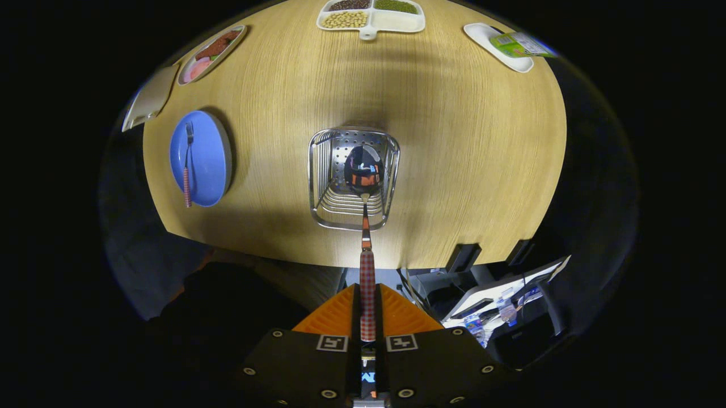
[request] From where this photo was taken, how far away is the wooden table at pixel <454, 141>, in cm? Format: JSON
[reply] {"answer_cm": 21.7}
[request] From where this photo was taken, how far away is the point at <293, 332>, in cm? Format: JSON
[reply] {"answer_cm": 6.6}
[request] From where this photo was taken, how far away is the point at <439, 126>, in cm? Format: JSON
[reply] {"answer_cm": 20.7}
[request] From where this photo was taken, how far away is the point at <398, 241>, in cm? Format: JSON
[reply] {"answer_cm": 31.6}
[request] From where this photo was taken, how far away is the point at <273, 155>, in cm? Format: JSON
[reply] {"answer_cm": 23.9}
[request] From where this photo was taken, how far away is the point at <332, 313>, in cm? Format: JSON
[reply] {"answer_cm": 9.5}
